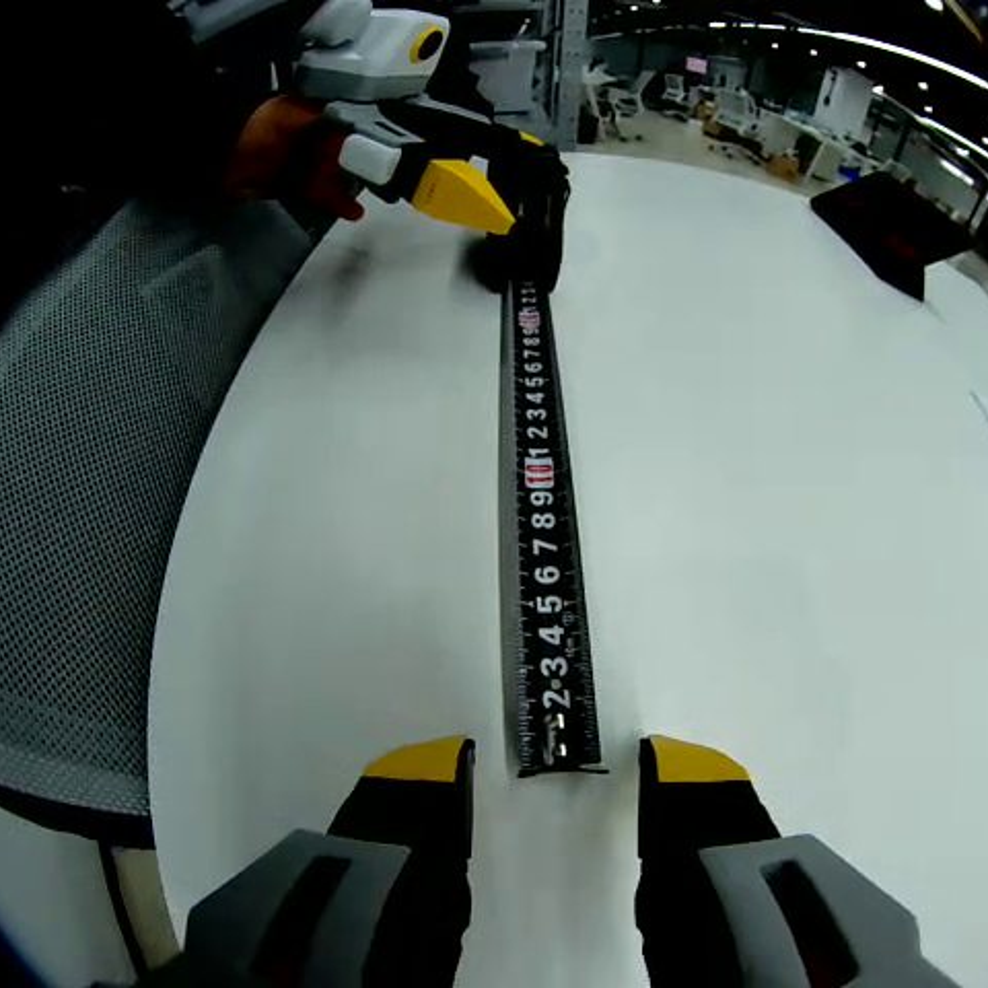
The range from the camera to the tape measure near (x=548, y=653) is 12.7 cm.
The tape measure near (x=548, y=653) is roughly 2.6 cm across.
